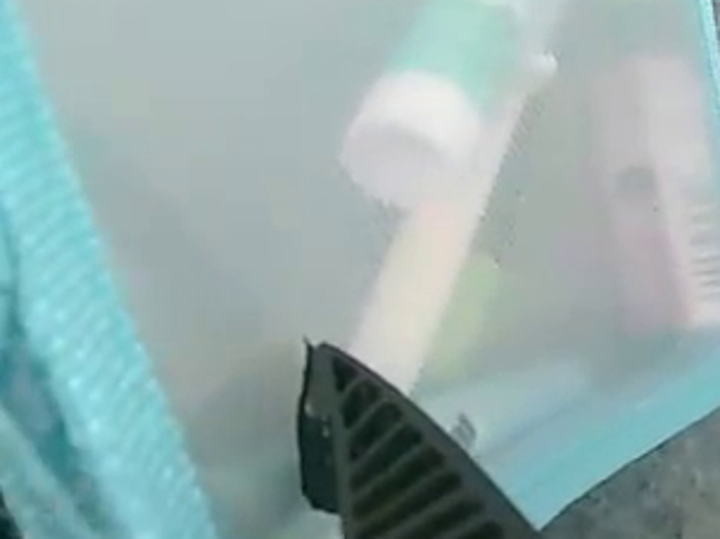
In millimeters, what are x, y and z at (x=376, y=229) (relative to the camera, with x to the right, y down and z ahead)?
(3, -8, 209)

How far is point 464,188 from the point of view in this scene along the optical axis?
218 millimetres

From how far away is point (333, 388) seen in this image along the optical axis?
129 mm

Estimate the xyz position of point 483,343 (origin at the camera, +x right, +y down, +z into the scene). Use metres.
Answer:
(0.025, 0.015, 0.217)

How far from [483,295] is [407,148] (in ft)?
0.11

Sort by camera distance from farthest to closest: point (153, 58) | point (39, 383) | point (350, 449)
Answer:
point (153, 58)
point (350, 449)
point (39, 383)

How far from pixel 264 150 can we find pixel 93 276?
107 millimetres

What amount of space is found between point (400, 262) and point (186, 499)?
0.378 feet

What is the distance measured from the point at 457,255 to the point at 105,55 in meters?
0.08

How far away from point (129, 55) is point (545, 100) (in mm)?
92

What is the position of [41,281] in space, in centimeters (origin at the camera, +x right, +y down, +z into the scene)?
(-2.7, 0.1, 8.9)

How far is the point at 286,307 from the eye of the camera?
0.657 feet

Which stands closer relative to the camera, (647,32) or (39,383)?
(39,383)

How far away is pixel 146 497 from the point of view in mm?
95

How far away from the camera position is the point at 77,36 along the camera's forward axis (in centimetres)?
18.1

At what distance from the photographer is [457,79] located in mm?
221

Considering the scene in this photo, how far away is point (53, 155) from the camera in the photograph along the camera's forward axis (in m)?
0.09

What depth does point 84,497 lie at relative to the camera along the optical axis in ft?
0.31

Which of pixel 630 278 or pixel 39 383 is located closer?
pixel 39 383

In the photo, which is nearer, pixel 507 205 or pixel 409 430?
pixel 409 430

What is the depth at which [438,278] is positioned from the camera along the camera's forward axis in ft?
0.70

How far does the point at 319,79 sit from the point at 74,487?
128 millimetres

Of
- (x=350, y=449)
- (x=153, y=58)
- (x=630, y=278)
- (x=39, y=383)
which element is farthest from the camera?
(x=630, y=278)
